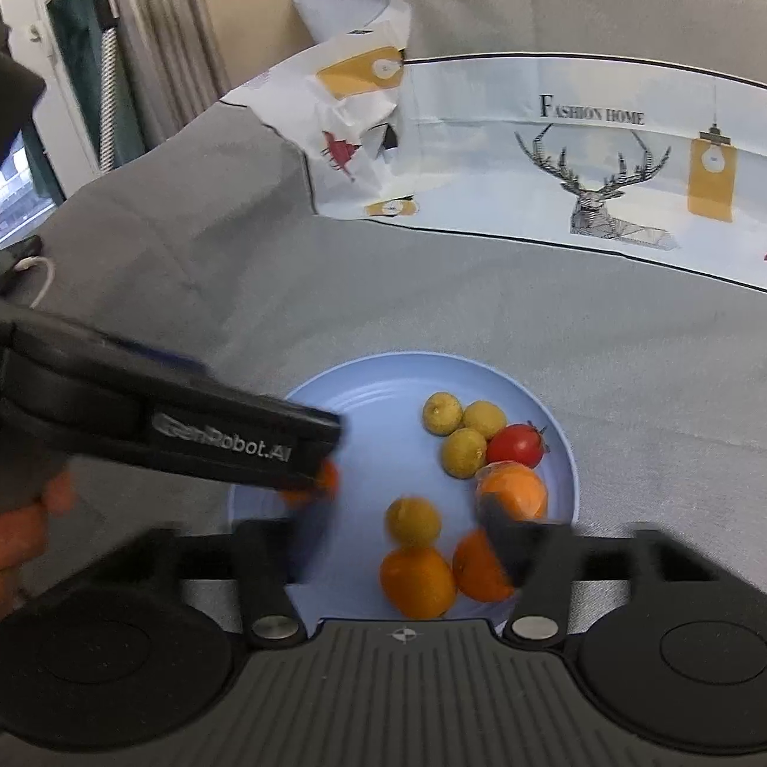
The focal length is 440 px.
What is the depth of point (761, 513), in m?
0.201
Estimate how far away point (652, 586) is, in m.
0.062
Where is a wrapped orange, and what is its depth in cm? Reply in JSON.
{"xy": [513, 489], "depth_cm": 21.4}
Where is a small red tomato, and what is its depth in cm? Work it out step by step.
Location: (515, 445)
Edges: (489, 441), (544, 447)
Span in the image = sqrt((544 - 489)^2 + (447 - 441)^2) = 55 px
True span: about 3.1 cm
Depth = focal length * true span / span in the image = 440 * 3.1 / 55 = 24.8 cm
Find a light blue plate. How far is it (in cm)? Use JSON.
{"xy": [363, 389], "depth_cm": 29.9}
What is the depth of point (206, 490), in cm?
26.9
